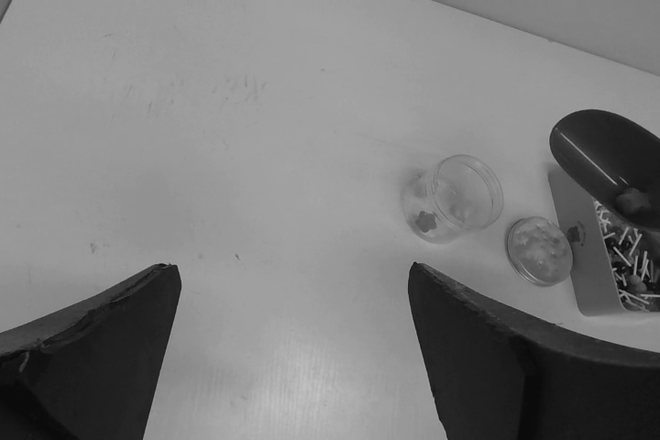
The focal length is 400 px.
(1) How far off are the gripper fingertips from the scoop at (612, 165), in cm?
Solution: 32.4
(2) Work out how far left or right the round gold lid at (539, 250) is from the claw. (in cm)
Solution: right 28.6
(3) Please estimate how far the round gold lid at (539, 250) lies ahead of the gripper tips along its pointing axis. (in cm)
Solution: 19.3
